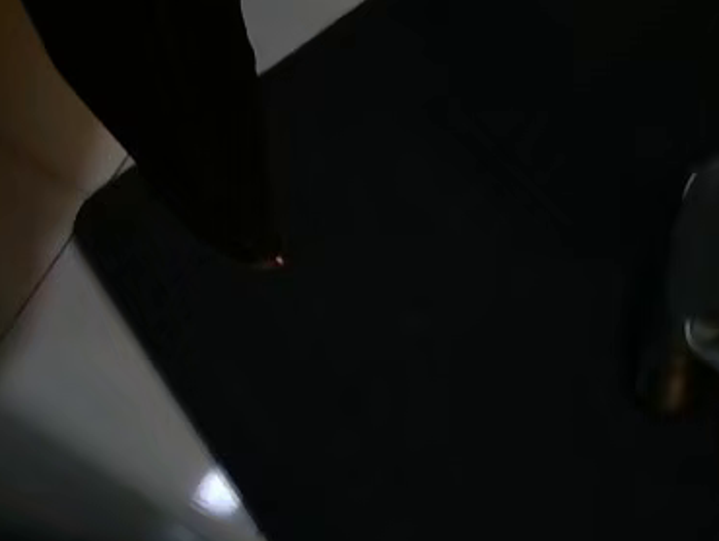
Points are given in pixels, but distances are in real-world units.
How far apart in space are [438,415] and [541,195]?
22.4 cm

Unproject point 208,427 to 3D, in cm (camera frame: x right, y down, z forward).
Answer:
(-13.3, 14.0, 69.7)

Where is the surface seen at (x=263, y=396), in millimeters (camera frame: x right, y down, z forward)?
(-85, 112, 694)

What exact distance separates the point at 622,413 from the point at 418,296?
0.690ft

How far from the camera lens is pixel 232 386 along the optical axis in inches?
27.71

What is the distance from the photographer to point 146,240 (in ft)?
2.550

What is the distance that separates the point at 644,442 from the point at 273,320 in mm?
343

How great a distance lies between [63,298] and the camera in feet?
2.595

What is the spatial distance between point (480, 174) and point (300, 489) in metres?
0.333

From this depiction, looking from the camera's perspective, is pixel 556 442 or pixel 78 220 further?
pixel 78 220

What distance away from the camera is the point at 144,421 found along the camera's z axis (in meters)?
0.715

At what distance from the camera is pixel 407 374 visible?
67.1 centimetres

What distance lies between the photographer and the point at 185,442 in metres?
0.698

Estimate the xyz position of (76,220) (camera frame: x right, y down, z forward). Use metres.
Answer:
(-0.284, -0.048, 0.826)

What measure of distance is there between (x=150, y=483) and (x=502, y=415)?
1.039 feet

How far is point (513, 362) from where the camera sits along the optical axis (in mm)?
653

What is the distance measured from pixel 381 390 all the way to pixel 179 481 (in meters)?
0.196

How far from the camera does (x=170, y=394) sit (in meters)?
0.717

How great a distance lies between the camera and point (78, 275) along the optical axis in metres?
0.793
